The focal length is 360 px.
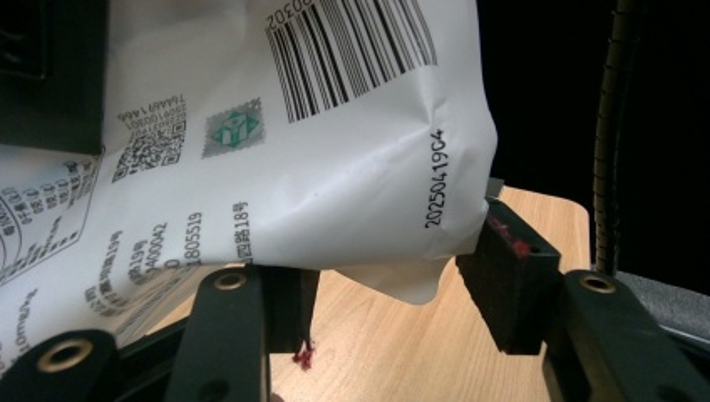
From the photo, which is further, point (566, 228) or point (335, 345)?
point (566, 228)

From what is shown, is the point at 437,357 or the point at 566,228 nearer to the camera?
the point at 437,357

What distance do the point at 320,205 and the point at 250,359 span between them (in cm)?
2.7

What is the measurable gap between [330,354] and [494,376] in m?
0.09

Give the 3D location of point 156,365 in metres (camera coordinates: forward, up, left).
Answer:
(0.063, -0.029, 0.034)

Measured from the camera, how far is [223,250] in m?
0.07

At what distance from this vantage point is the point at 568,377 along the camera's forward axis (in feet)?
0.21

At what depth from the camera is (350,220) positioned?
0.217 feet

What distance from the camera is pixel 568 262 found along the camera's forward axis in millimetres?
288

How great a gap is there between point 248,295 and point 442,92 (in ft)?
0.16

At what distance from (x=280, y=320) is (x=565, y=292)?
0.183 ft

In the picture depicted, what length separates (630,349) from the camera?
5.2 centimetres

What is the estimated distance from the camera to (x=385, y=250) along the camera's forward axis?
71mm

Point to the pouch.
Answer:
(277, 158)

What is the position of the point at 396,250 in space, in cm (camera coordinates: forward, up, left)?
(7.2, -1.0, -0.8)

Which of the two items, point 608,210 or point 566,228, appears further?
point 566,228

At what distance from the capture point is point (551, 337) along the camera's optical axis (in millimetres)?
72

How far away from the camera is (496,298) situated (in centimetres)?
8.0
